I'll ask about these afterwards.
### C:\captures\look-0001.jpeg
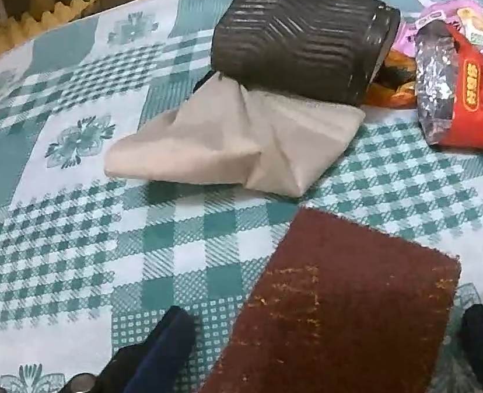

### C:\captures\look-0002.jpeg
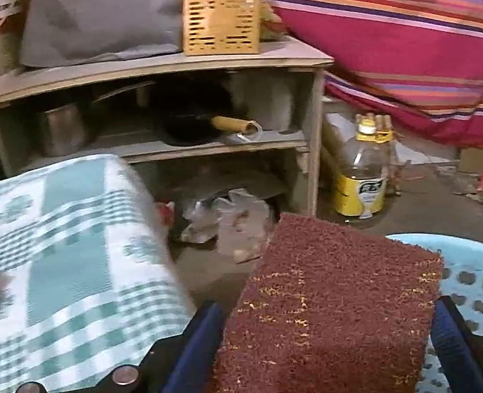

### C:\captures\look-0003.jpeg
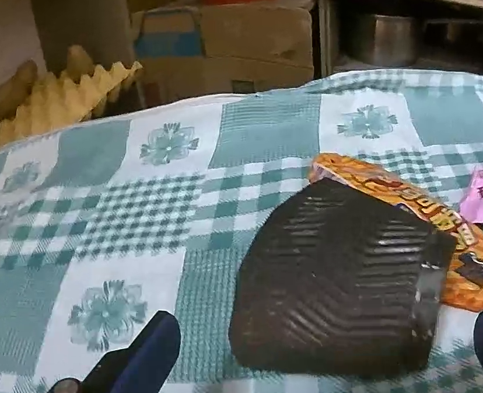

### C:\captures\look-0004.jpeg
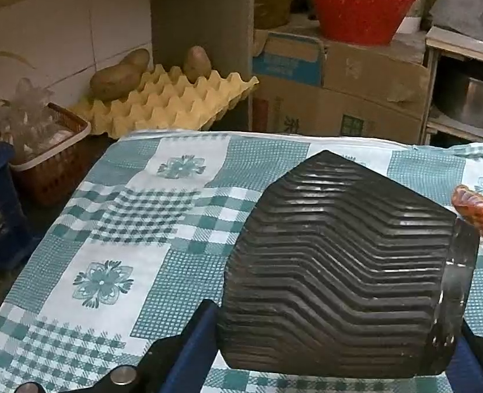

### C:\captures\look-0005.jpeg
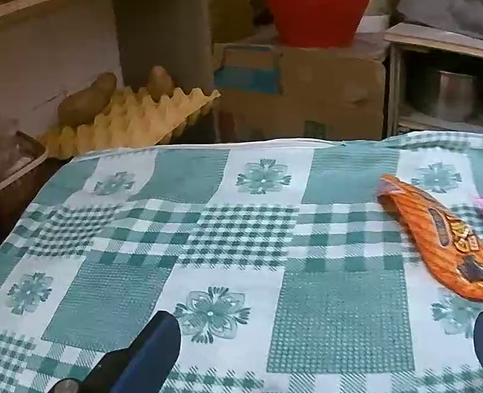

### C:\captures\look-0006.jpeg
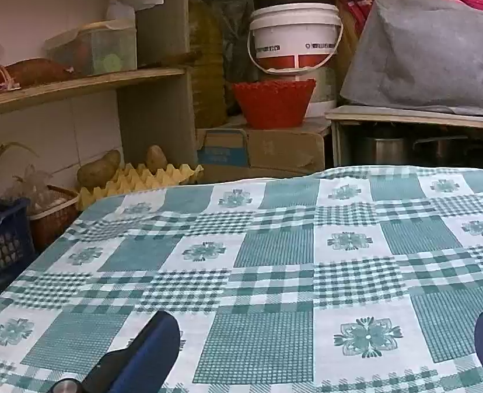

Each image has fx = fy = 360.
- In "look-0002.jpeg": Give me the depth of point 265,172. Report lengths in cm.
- approx. 108.1 cm
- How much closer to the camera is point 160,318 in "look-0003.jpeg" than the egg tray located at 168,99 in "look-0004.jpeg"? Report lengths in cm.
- 53.2 cm
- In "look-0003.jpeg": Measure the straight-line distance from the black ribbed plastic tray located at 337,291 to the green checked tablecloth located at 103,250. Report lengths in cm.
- approx. 15.2 cm
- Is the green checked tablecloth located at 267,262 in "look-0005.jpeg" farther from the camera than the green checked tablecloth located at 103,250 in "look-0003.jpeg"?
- yes
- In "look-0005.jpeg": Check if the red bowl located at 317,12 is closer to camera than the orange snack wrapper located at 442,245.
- no
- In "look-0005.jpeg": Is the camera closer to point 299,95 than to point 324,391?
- no
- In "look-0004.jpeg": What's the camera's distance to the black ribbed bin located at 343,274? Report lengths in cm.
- approx. 9.4 cm
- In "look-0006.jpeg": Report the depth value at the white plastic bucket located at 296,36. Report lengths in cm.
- approx. 102.7 cm
